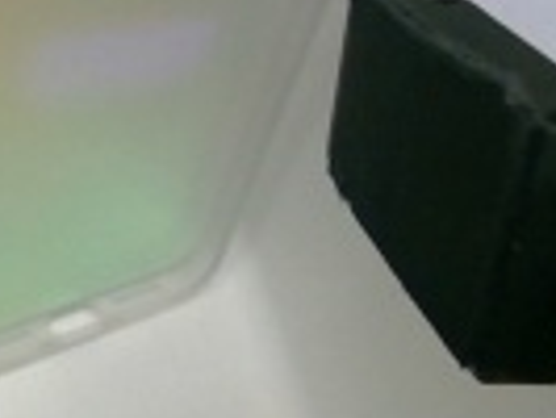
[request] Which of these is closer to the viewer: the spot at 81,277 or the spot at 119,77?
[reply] the spot at 119,77
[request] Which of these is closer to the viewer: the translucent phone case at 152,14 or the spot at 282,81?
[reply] the translucent phone case at 152,14
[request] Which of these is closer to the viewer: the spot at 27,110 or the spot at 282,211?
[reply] the spot at 27,110
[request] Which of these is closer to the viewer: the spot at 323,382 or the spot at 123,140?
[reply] the spot at 123,140
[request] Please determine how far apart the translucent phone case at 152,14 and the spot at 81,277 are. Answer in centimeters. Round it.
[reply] 8 centimetres
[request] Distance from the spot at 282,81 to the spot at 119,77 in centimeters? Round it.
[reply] 4 centimetres
